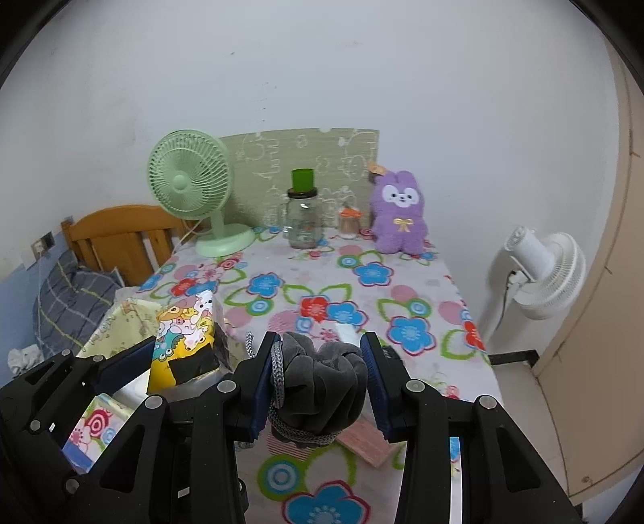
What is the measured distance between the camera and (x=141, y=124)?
55.1 cm

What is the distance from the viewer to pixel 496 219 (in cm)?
63.3

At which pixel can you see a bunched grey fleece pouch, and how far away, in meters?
[322,382], 0.091 meters

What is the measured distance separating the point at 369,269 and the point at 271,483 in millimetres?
432

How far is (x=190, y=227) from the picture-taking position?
725 millimetres

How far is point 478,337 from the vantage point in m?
0.347

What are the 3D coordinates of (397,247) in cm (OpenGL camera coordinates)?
(18.3, 6.8, -56.5)

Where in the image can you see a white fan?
(542, 269)

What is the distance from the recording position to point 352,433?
0.771 ft

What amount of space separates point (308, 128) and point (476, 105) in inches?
18.95

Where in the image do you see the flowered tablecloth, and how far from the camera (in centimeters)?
(362, 291), 46.2 centimeters

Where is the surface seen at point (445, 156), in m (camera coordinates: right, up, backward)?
(0.345, 0.328, -0.562)

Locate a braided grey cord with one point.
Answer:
(278, 387)

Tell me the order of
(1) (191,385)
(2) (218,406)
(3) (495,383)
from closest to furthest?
(2) (218,406) → (1) (191,385) → (3) (495,383)

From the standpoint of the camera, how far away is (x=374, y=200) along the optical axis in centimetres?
58.9

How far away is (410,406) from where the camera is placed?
70 mm

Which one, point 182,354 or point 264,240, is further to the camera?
point 264,240

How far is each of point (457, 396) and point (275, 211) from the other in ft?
2.127

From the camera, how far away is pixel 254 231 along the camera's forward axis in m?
0.708

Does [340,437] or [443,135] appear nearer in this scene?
[340,437]

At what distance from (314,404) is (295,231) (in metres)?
0.515
